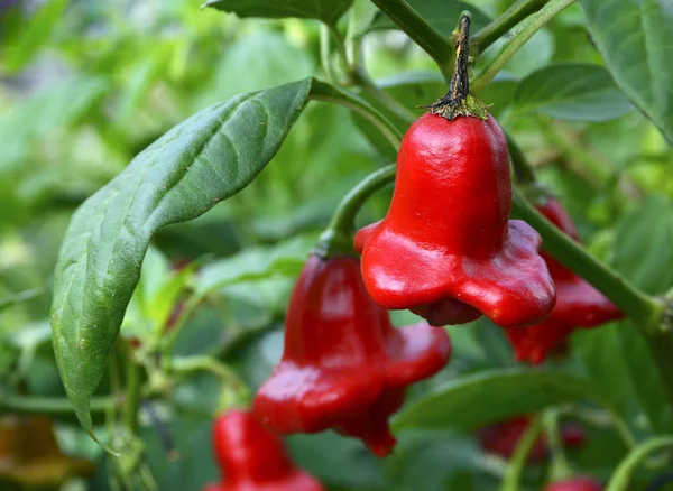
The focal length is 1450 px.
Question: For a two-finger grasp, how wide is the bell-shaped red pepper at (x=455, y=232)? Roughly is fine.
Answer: 5 centimeters

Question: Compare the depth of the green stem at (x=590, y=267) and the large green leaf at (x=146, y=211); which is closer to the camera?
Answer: the large green leaf

